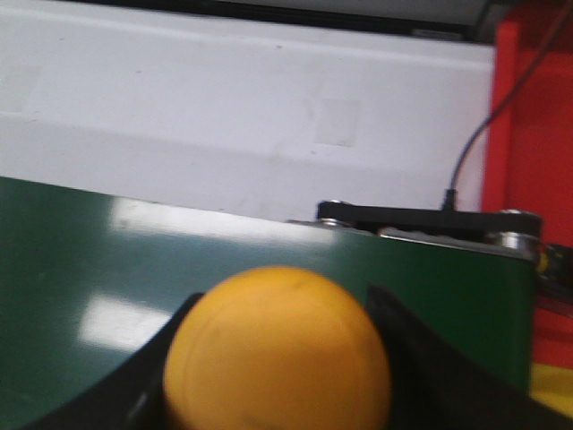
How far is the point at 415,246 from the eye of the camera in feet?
0.73

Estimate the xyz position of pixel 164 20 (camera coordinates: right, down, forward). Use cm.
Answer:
(-10.6, -16.3, 39.3)

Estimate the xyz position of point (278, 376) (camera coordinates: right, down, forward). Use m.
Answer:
(-0.001, 0.028, 0.073)

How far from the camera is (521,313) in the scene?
0.685ft

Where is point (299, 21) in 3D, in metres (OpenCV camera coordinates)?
(0.013, -0.157, 0.380)

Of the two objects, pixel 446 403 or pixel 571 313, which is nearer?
pixel 446 403

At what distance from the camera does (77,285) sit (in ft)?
0.77

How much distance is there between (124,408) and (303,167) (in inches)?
10.57

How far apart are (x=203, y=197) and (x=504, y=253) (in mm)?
200

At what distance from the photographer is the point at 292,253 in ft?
0.75

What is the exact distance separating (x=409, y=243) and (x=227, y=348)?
0.547 feet

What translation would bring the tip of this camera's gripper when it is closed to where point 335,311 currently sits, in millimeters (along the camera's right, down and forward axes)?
(6, -13, -37)

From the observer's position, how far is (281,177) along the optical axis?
0.32 meters

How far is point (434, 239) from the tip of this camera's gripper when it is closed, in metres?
0.13

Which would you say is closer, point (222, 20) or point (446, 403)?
point (446, 403)

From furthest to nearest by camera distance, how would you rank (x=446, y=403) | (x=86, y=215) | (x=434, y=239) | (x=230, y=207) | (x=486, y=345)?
1. (x=230, y=207)
2. (x=86, y=215)
3. (x=434, y=239)
4. (x=486, y=345)
5. (x=446, y=403)

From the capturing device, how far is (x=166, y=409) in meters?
0.07

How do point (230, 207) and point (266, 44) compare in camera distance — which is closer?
point (230, 207)

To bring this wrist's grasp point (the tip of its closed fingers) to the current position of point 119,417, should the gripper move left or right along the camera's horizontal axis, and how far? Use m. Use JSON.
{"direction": "left", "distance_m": 0.027}

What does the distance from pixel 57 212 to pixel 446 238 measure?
0.21m

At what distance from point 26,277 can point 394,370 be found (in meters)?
0.23

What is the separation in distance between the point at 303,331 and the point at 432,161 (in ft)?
0.88

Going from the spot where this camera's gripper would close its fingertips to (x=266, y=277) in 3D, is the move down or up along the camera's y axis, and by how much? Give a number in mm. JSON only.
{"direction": "up", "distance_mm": 19}

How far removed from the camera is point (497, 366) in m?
0.20

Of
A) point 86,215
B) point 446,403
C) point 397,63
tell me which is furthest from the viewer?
point 397,63

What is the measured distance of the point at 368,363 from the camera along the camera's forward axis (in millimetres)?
78

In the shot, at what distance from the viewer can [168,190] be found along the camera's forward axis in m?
0.33
